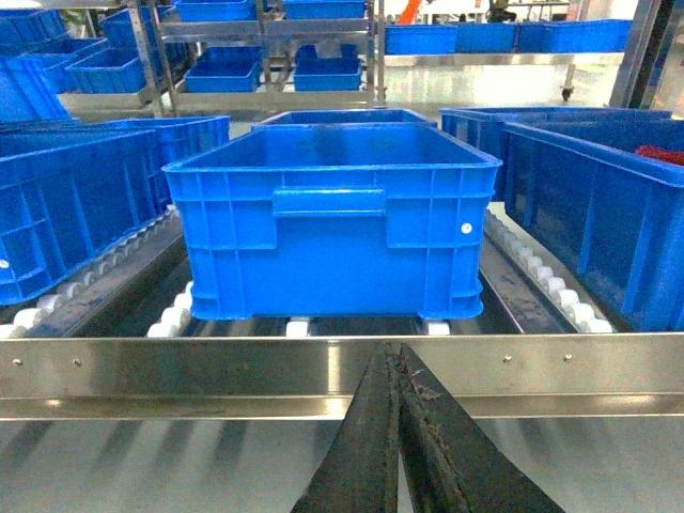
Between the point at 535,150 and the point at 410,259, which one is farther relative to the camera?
the point at 535,150

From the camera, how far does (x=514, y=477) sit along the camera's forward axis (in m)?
0.064

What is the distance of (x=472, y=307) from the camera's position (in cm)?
43.7

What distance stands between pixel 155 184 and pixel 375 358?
0.817 metres

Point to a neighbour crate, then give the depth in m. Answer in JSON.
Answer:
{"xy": [599, 204], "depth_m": 0.494}

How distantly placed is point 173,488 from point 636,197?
2.390 ft

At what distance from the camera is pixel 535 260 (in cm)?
56.9

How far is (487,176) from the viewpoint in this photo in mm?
381

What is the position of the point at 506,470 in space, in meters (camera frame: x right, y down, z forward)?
(0.024, 0.032, 0.066)

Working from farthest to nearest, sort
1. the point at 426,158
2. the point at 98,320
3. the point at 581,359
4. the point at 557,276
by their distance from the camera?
1. the point at 426,158
2. the point at 557,276
3. the point at 98,320
4. the point at 581,359

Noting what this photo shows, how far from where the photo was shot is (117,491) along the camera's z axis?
25.75 inches

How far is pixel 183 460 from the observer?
69.6 cm

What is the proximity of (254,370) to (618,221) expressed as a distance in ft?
1.333

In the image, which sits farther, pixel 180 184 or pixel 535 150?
pixel 535 150

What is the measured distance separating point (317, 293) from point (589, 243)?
337 millimetres

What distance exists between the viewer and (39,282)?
1.674 feet

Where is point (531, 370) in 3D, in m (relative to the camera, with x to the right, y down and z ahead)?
(0.163, 0.093, 0.381)

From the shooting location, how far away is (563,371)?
1.247ft
